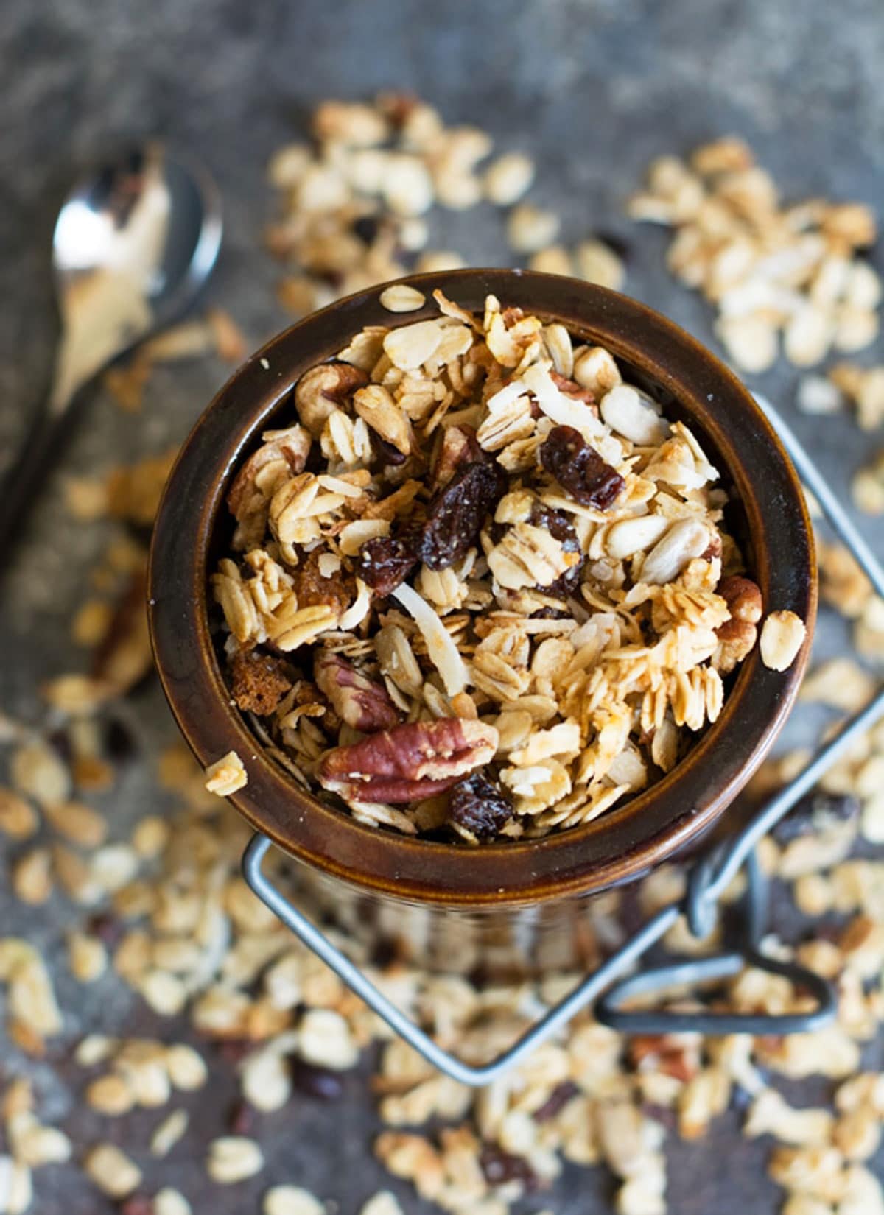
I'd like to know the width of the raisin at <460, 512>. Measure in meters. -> 0.008
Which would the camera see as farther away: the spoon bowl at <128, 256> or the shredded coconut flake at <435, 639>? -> spoon bowl
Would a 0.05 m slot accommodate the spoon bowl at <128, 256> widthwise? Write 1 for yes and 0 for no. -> 1
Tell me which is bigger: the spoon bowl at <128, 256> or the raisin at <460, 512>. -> spoon bowl
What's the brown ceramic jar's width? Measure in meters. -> 0.096
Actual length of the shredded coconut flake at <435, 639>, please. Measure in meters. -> 0.017
